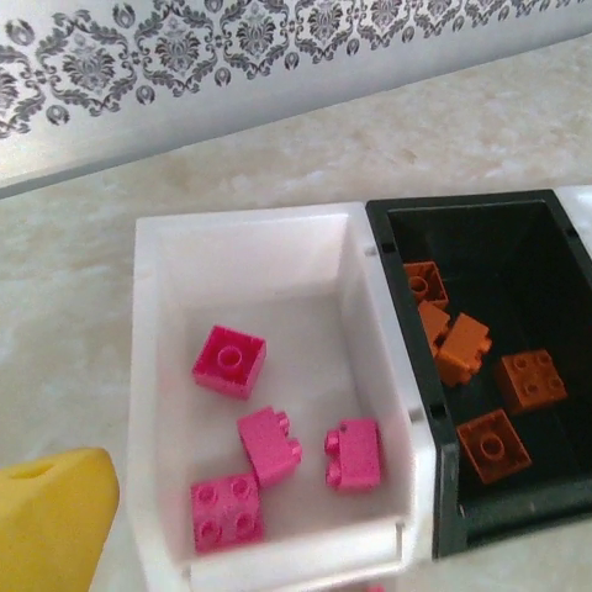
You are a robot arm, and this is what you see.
<question>Which side of the pink brick near 352,444, right or left in the image, would need padding to protect it from a sideways knock against the pink lego near 228,364?</question>
<answer>Left.</answer>
<question>To pan the camera from the pink brick near 352,444 toward the pink lego near 228,364, which way should it turn, left or right?</question>
<answer>Left.</answer>
